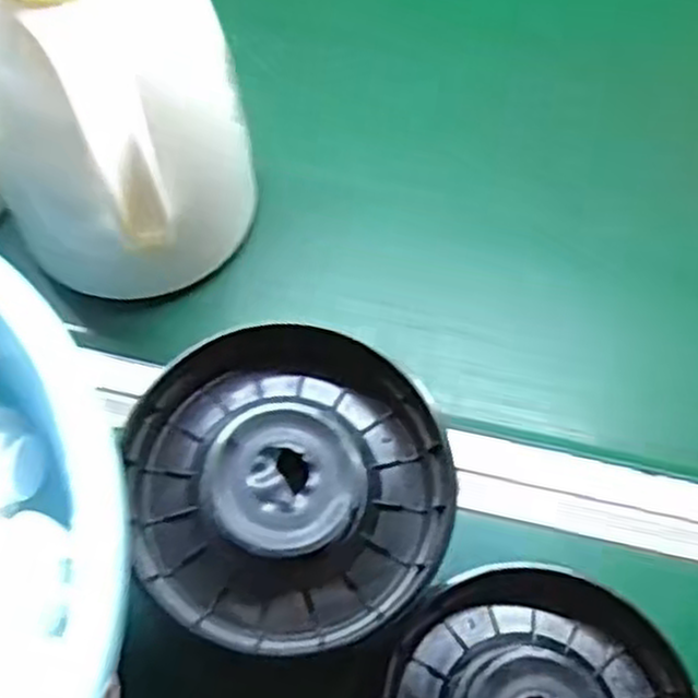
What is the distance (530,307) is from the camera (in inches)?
36.02

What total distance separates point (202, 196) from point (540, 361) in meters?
0.532

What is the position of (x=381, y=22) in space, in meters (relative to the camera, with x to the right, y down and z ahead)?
(0.029, -0.297, 0.792)

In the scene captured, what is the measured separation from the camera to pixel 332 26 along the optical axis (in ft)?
2.523

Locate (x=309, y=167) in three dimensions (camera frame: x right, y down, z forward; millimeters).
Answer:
(-36, -164, 785)

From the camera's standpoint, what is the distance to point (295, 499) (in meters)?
0.359

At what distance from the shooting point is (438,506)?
37.1 centimetres

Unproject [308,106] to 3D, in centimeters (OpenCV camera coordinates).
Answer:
(-3.7, -21.8, 77.7)

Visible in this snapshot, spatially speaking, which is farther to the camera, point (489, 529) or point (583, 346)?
point (583, 346)

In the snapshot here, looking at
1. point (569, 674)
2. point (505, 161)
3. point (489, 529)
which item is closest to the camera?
point (569, 674)

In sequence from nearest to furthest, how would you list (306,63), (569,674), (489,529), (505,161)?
(569,674)
(489,529)
(306,63)
(505,161)

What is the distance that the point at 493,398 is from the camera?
92.0 centimetres

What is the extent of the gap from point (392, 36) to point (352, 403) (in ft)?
1.664

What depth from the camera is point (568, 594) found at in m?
0.418

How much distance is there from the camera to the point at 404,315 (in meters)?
0.890

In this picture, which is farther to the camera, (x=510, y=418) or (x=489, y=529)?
(x=510, y=418)

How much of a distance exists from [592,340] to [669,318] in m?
0.077

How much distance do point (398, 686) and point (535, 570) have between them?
8.5 centimetres

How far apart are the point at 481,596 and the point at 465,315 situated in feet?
1.686

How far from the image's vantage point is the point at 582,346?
35.94 inches

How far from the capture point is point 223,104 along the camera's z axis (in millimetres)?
457

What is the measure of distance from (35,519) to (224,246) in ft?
0.671

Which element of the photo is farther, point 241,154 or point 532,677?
point 241,154
